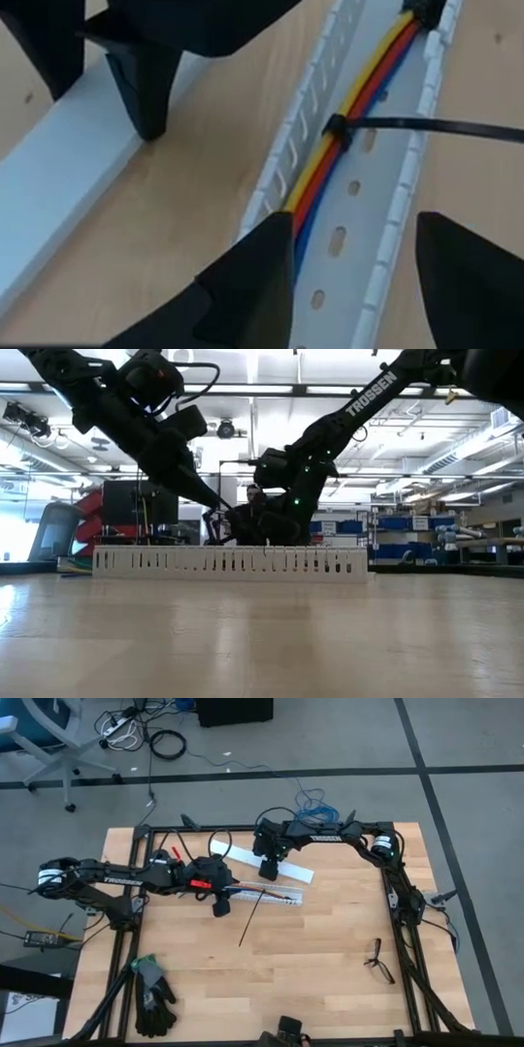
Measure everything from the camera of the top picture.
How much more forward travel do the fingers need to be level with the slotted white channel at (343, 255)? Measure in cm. 8.9
